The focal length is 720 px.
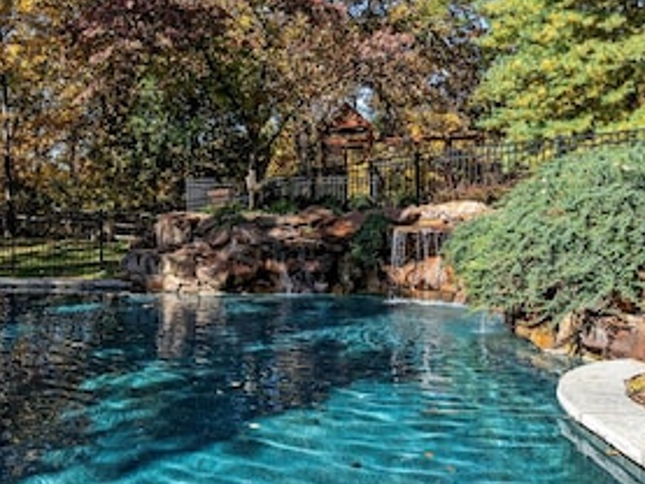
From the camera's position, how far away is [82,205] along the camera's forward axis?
27594 mm

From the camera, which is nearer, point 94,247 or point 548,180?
point 548,180

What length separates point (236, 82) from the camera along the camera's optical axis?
1980cm

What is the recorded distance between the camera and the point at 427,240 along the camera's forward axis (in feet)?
43.8

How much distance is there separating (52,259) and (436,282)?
422 inches

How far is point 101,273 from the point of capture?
54.2ft

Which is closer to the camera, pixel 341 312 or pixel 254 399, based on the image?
pixel 254 399

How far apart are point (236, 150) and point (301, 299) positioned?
10001 millimetres

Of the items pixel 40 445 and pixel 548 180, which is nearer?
pixel 40 445

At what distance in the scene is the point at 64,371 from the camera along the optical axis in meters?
6.83

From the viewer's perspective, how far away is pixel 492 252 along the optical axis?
8.28 meters

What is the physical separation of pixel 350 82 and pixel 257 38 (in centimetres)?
255

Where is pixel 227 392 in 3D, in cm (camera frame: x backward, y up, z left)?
(-617, -130, 85)

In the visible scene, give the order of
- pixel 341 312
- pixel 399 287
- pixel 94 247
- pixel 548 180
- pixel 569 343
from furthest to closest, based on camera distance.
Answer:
pixel 94 247 > pixel 399 287 > pixel 341 312 > pixel 548 180 > pixel 569 343

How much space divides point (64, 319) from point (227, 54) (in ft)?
36.8

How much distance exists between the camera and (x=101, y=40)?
16.7 m

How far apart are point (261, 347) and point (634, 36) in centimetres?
1023

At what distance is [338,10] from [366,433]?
13.5m

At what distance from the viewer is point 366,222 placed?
1392 cm

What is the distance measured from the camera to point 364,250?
13634mm

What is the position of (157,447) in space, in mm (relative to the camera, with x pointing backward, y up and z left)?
(-4731, -1380, 1122)

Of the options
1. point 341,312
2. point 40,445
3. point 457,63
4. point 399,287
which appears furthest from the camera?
point 457,63

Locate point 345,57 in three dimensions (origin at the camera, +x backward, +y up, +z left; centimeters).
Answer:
(-1708, 440, -48)
